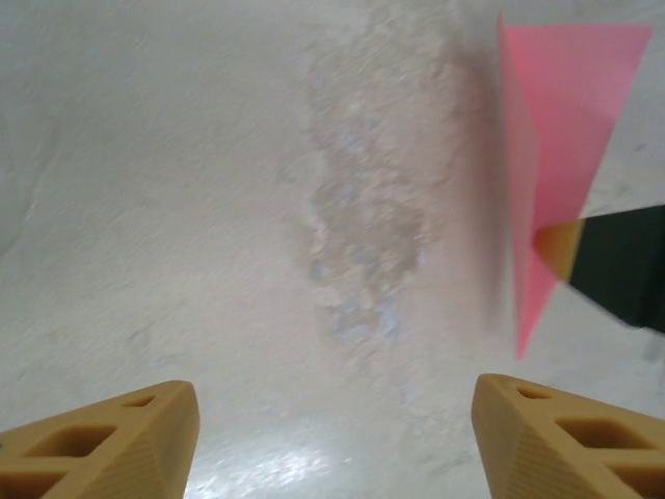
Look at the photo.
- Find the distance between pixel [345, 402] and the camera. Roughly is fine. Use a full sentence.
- Pixel [345, 402] is at a depth of 21 cm.
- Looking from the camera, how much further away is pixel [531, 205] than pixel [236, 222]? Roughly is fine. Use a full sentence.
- Along the viewing axis, pixel [531, 205] lies beyond pixel [236, 222] by 5 cm.
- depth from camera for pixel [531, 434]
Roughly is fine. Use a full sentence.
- The camera is separated from pixel [531, 434] by 7 cm.
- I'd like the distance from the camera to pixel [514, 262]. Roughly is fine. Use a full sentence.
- From the lens, pixel [514, 262] is about 27 cm away.
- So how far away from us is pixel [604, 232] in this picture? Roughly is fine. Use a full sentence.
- The camera's distance to pixel [604, 232] comes out to 20 cm.
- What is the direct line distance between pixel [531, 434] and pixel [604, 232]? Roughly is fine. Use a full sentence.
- The vector from pixel [531, 434] to pixel [604, 232] has a length of 17 cm.
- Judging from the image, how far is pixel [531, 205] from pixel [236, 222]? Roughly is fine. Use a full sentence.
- Going straight from pixel [531, 205] to pixel [236, 222] covers 16 cm.
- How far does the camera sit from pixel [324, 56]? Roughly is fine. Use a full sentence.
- The camera's distance to pixel [324, 56] comes out to 20 cm.
